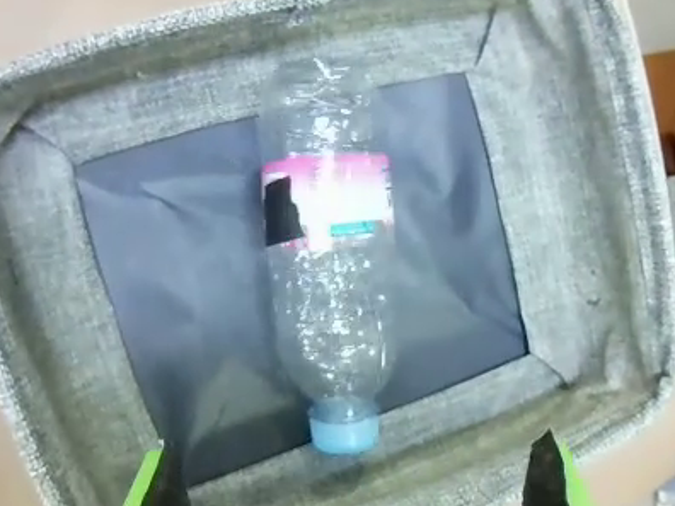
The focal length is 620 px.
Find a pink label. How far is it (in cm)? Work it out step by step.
Location: (341, 198)
Endpoints: (324, 158), (331, 246)
Size in the image = √((331 − 324)² + (246 − 158)²) = 88 px
Actual size ≈ 3.6 cm
Depth = focal length × actual size / size in the image = 620 × 3.6 / 88 = 25.4 cm
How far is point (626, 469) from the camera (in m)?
0.38
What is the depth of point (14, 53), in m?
0.24
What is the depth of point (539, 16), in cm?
26.9
